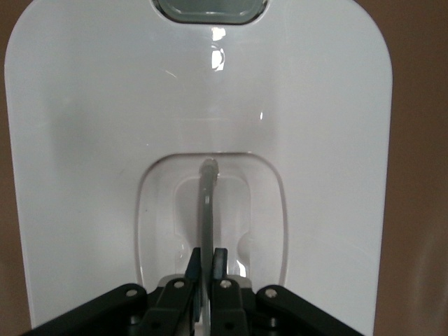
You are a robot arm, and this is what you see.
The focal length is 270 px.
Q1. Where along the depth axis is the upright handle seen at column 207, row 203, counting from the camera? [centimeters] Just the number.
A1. 14.7

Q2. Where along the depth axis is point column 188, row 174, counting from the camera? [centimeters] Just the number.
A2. 15.9

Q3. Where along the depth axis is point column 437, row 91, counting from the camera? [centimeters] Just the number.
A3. 42.5

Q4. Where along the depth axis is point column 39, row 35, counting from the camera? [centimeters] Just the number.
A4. 13.4

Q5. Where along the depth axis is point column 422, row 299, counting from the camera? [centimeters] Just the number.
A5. 51.3

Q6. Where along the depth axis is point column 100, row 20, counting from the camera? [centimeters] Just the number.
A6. 13.7

